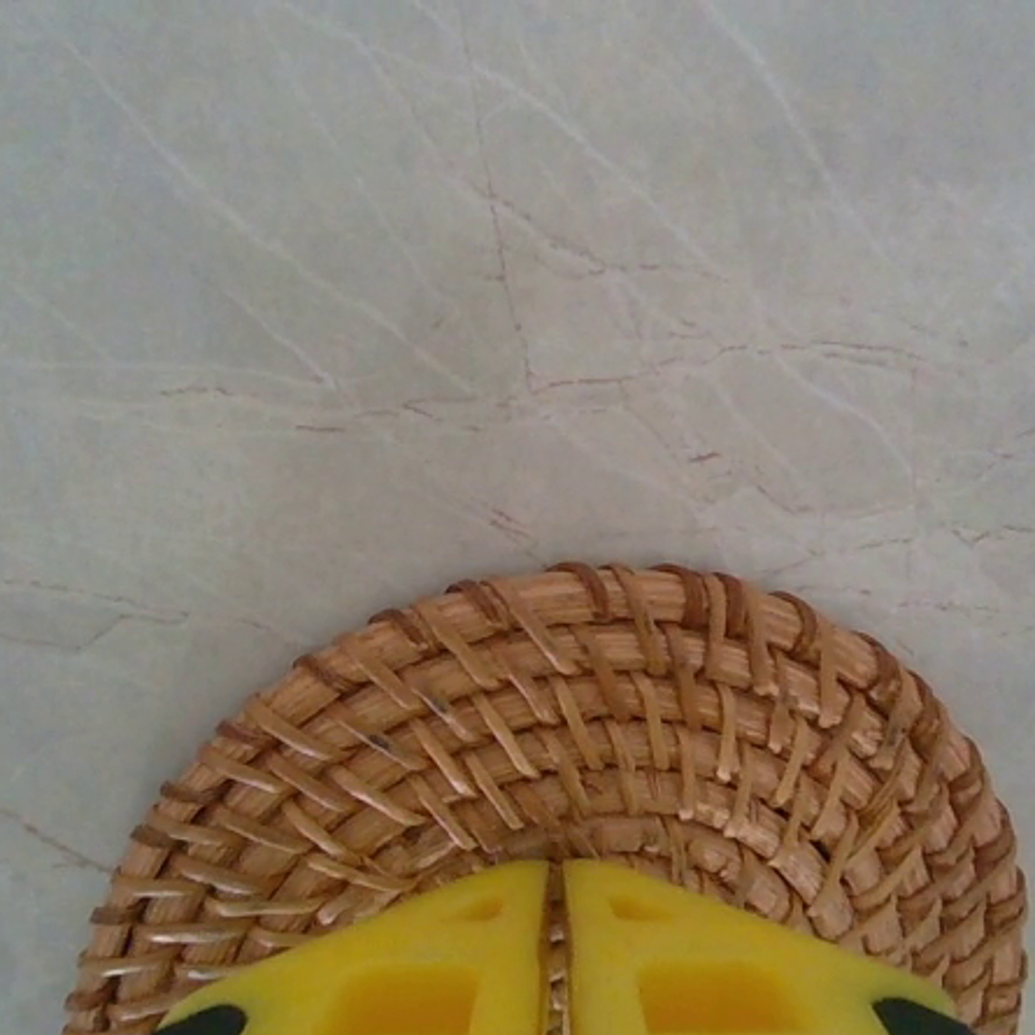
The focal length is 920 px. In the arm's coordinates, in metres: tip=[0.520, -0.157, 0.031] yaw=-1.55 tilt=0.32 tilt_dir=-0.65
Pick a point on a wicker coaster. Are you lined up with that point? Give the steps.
Wicker coaster: at (584, 722)
Where the gripper would land: (545, 881)
Offset right in the image ≈ 0.003 m
Offset up in the image ≈ 0.020 m
Image right, in the arm's axes = (cos(yaw), sin(yaw)) = (cos(-1.55), sin(-1.55)) = (0.021, -1.000)
Image up, in the arm's axes = (-sin(yaw), cos(yaw)) = (1.000, 0.021)
Move = offset right × image right + offset up × image up = 0.003 × (0.021, -1.000) + 0.020 × (1.000, 0.021) = (0.020, -0.003) m
Target = tip + move = (0.520, -0.157) + (0.020, -0.003) = (0.540, -0.160) m
Length of the move = √(0.020² + (-0.003)²) = 0.02022 m
Lined up (within 0.02 m)? 0.02022 ≥ 0.02, so no
